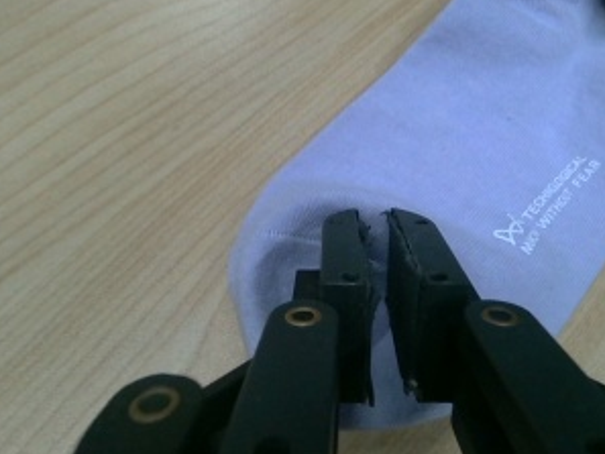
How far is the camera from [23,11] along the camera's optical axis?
0.157 metres

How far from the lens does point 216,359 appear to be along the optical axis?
11.0 centimetres

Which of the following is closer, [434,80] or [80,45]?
[434,80]

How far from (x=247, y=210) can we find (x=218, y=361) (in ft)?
0.135

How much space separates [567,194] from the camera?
10.9cm

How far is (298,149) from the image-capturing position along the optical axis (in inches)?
5.17

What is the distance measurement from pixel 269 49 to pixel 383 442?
0.123m

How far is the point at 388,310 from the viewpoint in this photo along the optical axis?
94 millimetres

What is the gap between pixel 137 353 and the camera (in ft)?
0.367

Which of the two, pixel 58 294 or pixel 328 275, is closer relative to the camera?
pixel 328 275

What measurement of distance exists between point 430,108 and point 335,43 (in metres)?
0.047

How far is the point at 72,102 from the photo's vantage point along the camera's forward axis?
0.142 meters

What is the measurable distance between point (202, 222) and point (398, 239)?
2.34 inches

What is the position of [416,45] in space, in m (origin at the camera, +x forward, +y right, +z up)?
(0.136, 0.036, 0.057)

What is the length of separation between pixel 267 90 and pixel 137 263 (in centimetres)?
6.7

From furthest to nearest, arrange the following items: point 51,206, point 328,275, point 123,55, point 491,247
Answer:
point 123,55 → point 51,206 → point 491,247 → point 328,275

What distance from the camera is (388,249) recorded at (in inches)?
3.83

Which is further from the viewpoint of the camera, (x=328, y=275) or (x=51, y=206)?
(x=51, y=206)

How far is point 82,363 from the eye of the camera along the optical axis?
0.365 feet

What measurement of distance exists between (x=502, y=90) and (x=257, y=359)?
108 mm

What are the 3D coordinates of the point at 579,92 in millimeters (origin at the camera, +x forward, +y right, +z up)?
(127, 83, 40)

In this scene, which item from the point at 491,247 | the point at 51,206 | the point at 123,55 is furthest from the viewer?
the point at 123,55

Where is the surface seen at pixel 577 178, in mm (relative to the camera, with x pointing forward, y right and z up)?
(112, 72, 13)
